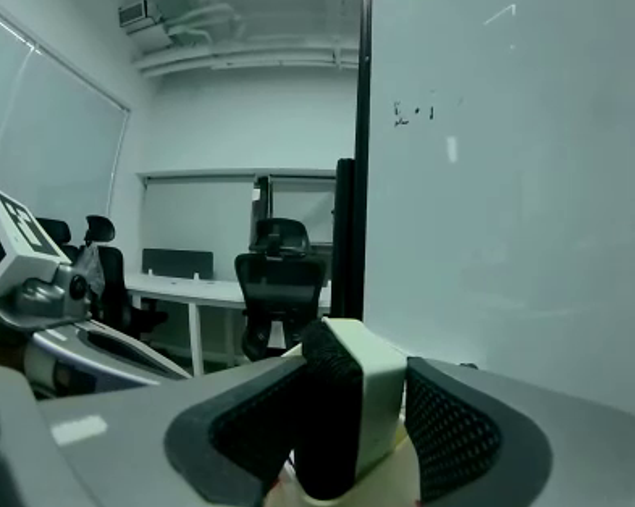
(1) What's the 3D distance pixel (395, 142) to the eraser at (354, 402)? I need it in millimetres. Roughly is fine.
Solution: 186 millimeters
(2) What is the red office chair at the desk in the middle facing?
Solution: The office chair at that desk is black, not red, and it faces the desk.
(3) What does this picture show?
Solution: It shows a gripper holding a white and black block beside a whiteboard in an office with desks and chairs.
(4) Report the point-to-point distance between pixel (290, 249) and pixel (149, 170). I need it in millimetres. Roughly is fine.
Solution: 2045 millimeters
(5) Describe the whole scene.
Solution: A gripper in the foreground holds a block with a white back and a dark, fuzzy side, next to a large whiteboard. Behind it is an office with white desks, black chairs and a window with its shade down. Pipes or ducts run along the ceiling, and part of another device with a black-and-white marker shows at the left.
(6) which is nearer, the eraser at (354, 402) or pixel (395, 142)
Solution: The eraser at (354, 402)
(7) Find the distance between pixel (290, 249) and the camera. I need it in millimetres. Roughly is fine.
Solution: 1323 millimeters
